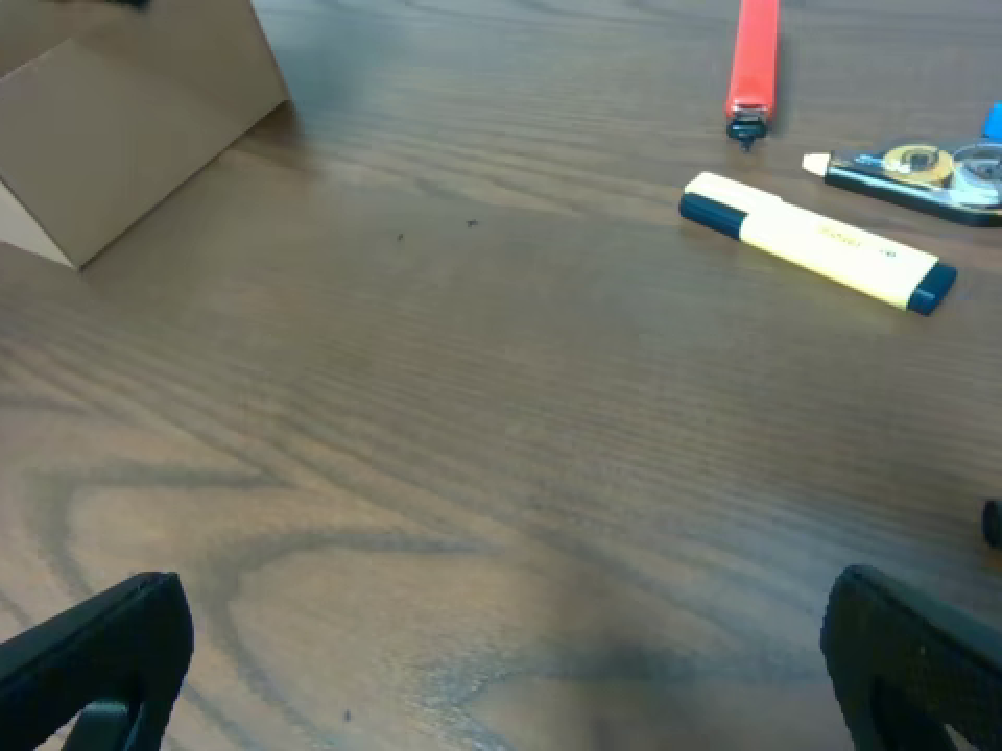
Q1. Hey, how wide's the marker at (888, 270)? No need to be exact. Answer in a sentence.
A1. The marker at (888, 270) is roughly 2 cm across.

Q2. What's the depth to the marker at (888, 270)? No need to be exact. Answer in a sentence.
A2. The marker at (888, 270) lies at roughly 27 cm from the camera.

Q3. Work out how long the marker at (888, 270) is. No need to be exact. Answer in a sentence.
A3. The length of the marker at (888, 270) is about 12 cm.

